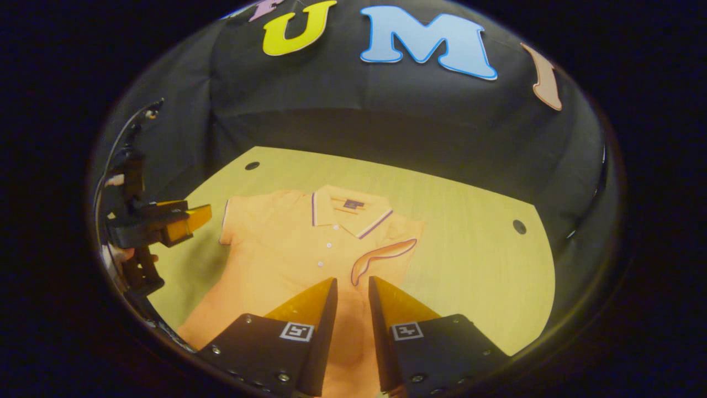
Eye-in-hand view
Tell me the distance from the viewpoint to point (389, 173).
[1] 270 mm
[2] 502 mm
2

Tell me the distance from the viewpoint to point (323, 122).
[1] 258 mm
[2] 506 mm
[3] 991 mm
2

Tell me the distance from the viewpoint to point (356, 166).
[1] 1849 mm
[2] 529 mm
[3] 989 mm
2

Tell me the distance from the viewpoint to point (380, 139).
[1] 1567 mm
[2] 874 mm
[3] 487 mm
3

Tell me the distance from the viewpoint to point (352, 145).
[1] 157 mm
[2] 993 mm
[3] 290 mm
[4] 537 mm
4

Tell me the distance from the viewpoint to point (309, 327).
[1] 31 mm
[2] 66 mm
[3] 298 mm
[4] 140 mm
2

